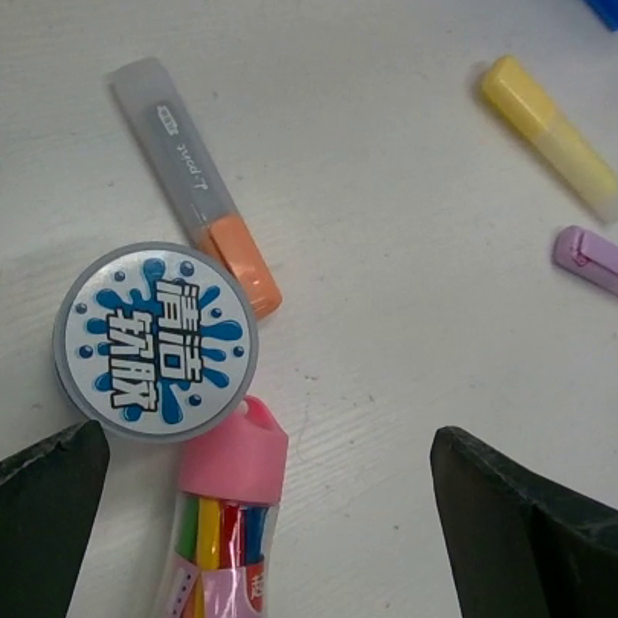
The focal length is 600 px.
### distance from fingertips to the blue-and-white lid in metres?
0.060 meters from the fingertips.

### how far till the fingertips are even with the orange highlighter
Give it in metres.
Estimated 0.139 meters.

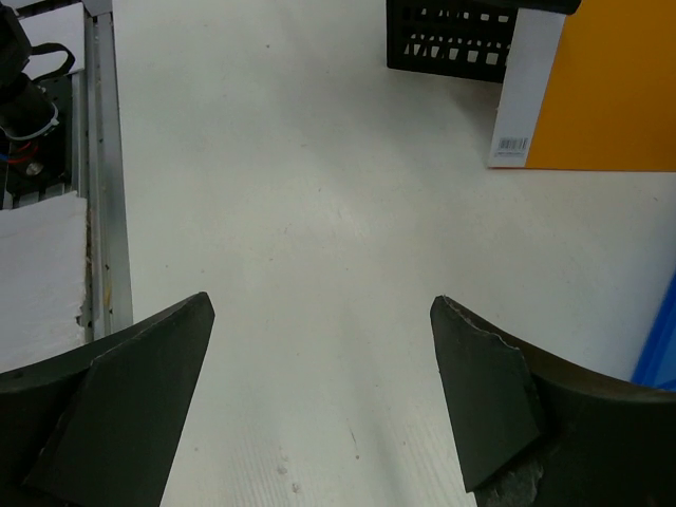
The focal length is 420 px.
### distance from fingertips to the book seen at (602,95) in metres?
0.343 meters from the fingertips.

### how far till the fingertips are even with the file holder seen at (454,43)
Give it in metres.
Estimated 0.391 meters.

